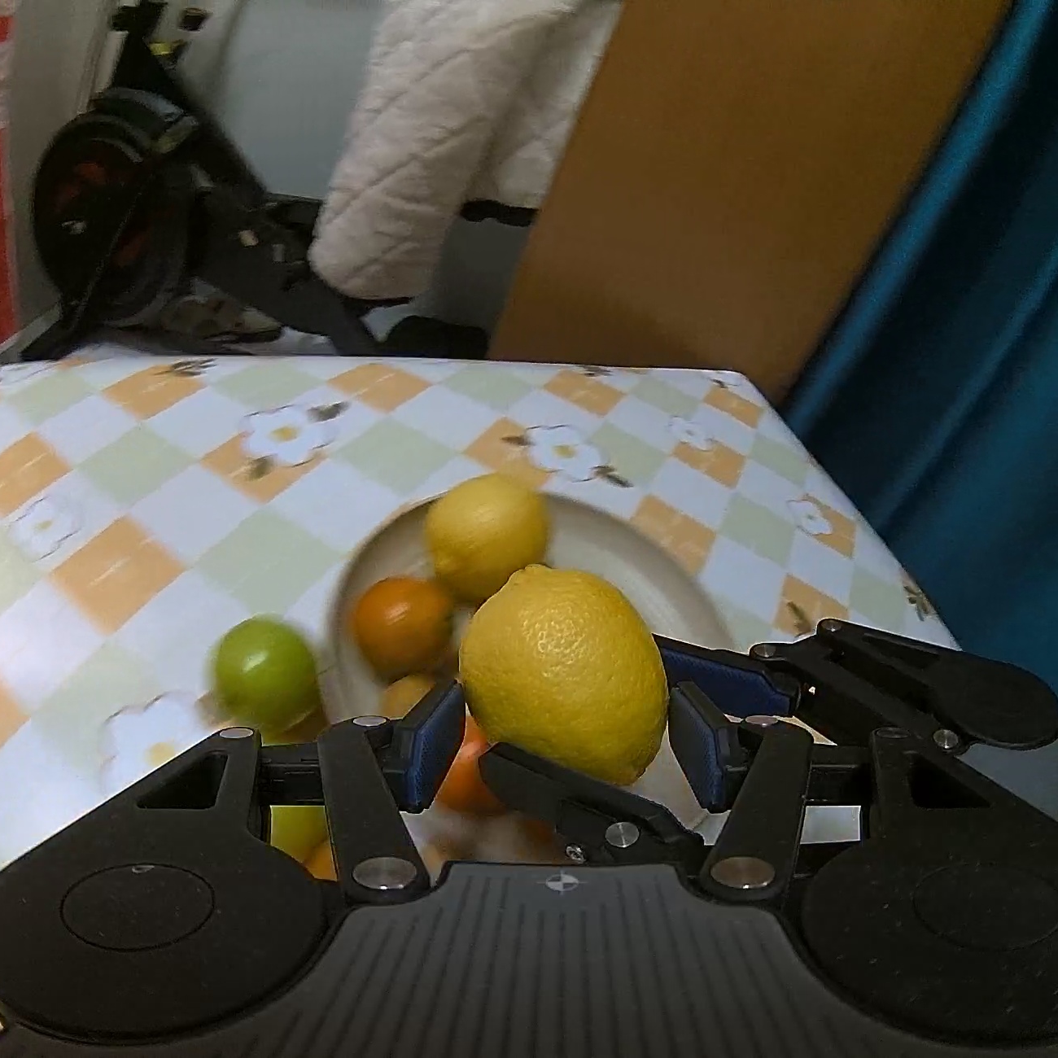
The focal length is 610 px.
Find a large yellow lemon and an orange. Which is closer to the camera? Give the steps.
Large yellow lemon: at (485, 531), depth ≈ 26.5 cm
Orange: at (404, 615), depth ≈ 23.2 cm
Depths: 23.2 < 26.5
Answer: orange
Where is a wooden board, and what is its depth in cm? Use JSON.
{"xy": [747, 148], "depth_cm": 44.6}
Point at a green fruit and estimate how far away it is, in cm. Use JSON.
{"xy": [263, 666], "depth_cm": 19.9}
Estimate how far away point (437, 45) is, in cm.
49.1
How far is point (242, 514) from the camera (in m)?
0.286
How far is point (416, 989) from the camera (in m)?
0.043
